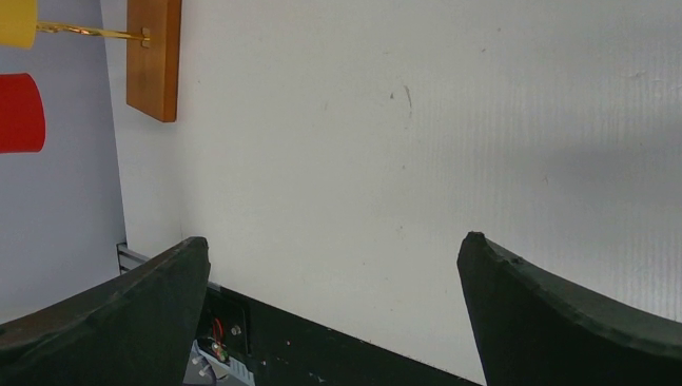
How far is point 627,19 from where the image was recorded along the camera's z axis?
10.38 inches

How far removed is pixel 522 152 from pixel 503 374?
23.5 cm

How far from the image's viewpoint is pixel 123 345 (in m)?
0.089

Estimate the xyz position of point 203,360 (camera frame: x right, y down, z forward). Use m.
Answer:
(-0.204, 0.248, 0.677)

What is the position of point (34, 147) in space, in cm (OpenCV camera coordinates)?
(-32.3, -4.8, 47.3)

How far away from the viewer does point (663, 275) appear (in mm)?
271

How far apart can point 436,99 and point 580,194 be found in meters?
0.125

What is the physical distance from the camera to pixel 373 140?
405 millimetres

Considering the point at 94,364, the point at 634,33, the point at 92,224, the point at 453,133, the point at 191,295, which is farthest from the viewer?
the point at 92,224

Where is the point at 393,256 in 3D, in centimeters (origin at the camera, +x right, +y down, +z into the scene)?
(4.7, 5.7, 40.8)

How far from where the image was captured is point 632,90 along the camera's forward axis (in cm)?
26.7

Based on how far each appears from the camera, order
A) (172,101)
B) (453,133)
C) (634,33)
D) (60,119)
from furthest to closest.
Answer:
(60,119), (172,101), (453,133), (634,33)

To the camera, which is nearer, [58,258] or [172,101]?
[172,101]

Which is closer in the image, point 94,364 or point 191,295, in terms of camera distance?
point 94,364

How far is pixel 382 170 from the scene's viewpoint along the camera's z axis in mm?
403

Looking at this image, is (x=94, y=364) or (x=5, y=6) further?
(x=5, y=6)

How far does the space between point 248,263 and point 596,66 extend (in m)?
0.429

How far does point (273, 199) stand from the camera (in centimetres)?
51.4

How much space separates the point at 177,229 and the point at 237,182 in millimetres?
184

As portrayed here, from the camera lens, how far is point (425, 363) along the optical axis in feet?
1.319

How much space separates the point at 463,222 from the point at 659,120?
0.476 ft

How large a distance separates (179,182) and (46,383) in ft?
2.038

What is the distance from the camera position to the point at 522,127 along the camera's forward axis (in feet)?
1.032
